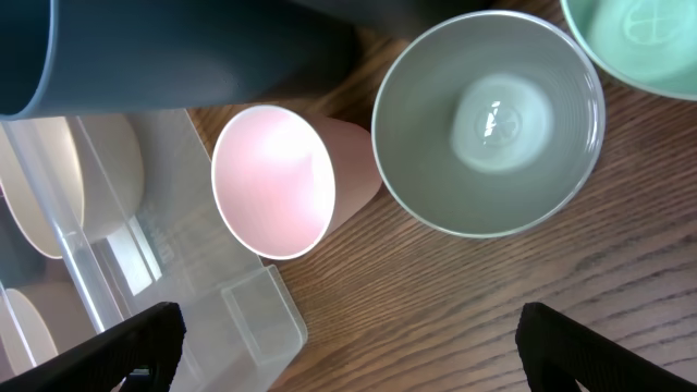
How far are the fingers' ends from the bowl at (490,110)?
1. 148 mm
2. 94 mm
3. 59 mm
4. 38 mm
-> 1.
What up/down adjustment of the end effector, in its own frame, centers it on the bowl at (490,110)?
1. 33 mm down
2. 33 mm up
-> 2.
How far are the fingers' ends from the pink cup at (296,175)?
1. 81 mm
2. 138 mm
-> 2.
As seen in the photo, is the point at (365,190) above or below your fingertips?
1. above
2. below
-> 1.
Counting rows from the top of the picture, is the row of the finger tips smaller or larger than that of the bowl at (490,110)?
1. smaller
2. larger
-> 2.
